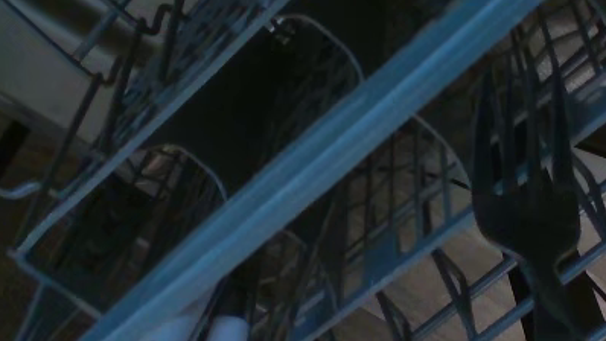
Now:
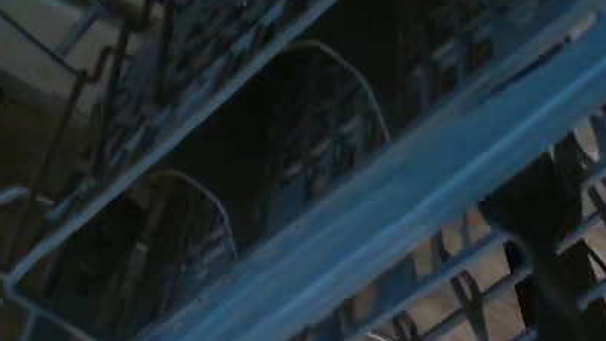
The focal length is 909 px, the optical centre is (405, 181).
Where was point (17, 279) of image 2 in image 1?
[28, 248]
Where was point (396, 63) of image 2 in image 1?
[385, 46]
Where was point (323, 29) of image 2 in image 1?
[311, 3]
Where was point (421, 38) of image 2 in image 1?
[408, 24]
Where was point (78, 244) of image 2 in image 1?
[85, 224]
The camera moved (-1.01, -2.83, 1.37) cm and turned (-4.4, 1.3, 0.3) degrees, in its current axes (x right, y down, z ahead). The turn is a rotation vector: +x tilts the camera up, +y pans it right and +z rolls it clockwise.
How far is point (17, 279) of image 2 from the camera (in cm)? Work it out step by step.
Same point in image 1: (28, 248)
Lens distortion: small
With the camera's turn undone = (28, 248) rotated by (4.4, -1.3, -0.3) degrees = (5, 180)
Shift in y = 180 - 279 = -99 px
Pixels from centre = 180 - 181 = -1 px
Depth = (focal length * move down - pixels from centre * move ahead) / shift = (909 * (-2.83) - (-1) * 1.37) / (-99) = (-2572.47 - (-1.37)) / (-99) = -2571.1 / (-99) = 26.0 cm
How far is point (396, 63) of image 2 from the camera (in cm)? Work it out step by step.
Same point in image 1: (385, 46)
Lens distortion: small
With the camera's turn undone = (385, 46) rotated by (4.4, -1.3, -0.3) degrees = (363, -26)
Shift in y = -26 - 63 = -89 px
Pixels from centre = -26 - 181 = -207 px
Depth = (focal length * move down - pixels from centre * move ahead) / shift = (909 * (-2.83) - (-207) * 1.37) / (-89) = (-2572.47 - (-283.59)) / (-89) = -2288.88 / (-89) = 25.7 cm
